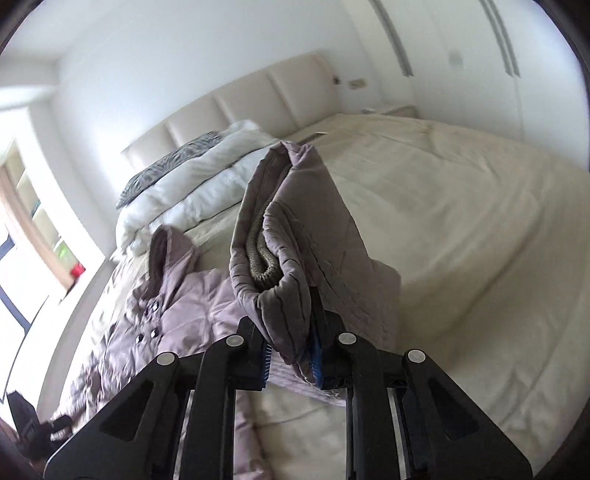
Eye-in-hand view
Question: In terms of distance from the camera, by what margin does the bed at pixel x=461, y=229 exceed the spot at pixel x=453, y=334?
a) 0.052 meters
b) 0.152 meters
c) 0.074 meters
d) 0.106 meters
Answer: d

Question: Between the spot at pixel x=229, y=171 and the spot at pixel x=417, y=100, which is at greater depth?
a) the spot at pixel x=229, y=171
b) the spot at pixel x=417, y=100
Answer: b

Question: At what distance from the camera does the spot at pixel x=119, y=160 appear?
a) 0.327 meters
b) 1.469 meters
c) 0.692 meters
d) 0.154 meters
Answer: b

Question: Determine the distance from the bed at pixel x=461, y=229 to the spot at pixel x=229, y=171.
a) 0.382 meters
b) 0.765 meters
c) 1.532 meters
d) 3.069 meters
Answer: b

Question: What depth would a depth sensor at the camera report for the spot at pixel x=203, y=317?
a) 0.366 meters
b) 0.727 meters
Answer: a

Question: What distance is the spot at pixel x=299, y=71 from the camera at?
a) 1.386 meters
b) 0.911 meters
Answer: a

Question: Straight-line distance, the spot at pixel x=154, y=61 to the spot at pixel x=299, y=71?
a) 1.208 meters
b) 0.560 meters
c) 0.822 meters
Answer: a

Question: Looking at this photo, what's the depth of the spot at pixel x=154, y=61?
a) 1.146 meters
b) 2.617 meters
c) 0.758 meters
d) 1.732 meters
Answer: a

